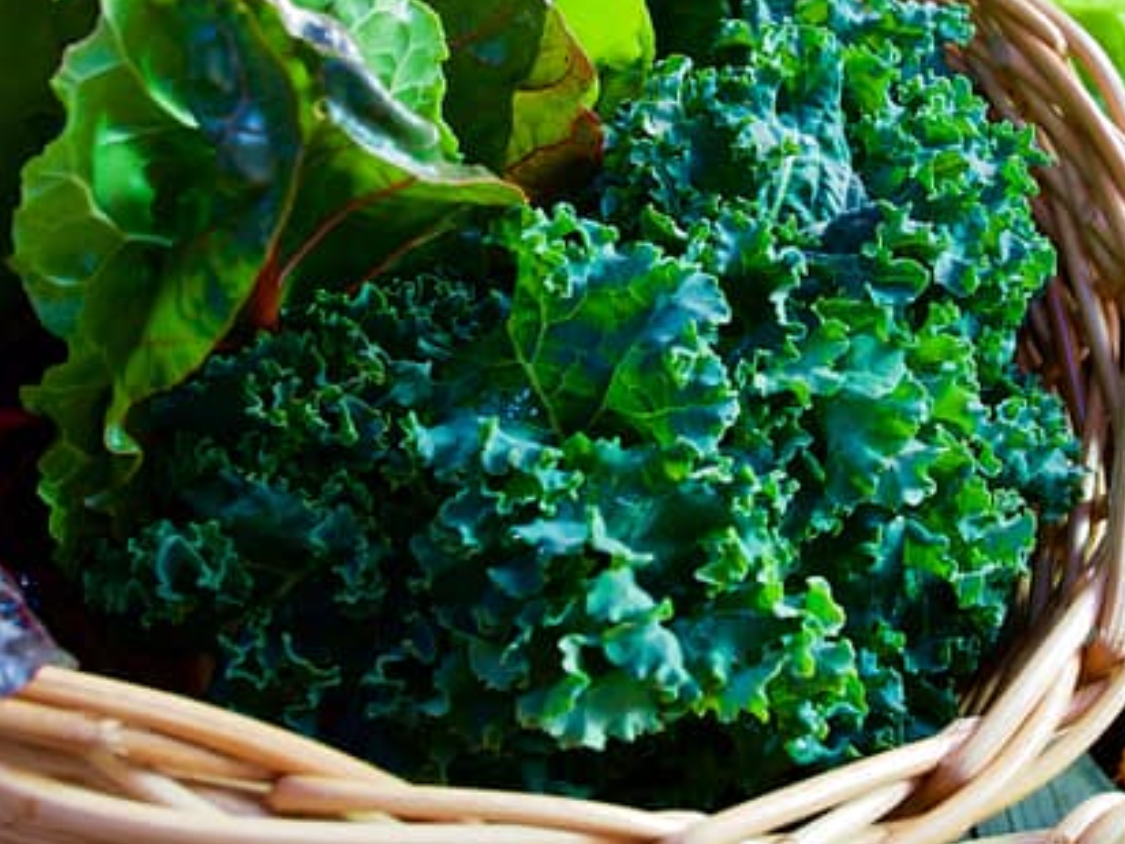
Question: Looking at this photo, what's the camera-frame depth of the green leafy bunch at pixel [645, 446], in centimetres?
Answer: 52.4

